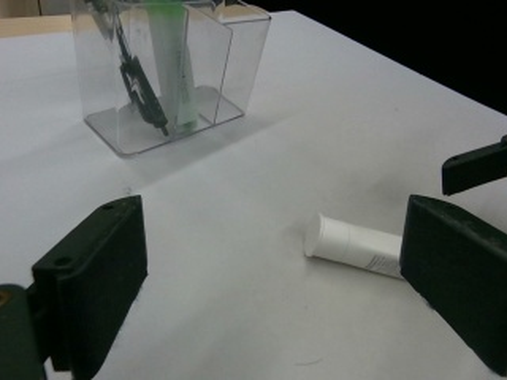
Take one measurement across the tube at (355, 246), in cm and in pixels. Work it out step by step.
Real size ≈ 2.3 cm
Edge pixels: (351, 265), (360, 226)
Size in the image = sqrt((360 - 351)^2 + (265 - 226)^2) = 40 px
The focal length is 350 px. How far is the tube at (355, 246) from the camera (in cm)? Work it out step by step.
Distance = focal length * real size / size in the image = 350 * 2.3 / 40 = 20.1 cm
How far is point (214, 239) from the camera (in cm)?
20.4
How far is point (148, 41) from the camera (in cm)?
19.2
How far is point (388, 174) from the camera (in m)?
0.295
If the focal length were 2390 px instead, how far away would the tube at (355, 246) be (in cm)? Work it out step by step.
Distance = focal length * real size / size in the image = 2390 * 2.3 / 40 = 137.4 cm
